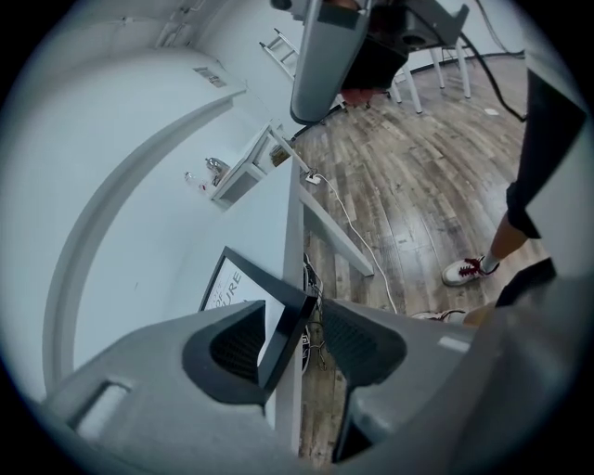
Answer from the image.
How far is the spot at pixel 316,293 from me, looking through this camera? Around 84.4 centimetres.
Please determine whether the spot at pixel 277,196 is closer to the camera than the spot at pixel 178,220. Yes.
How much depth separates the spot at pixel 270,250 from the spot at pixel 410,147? Around 68.0 centimetres.
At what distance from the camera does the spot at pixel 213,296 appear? Around 16.9 centimetres.
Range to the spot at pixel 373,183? Around 97.7 centimetres.
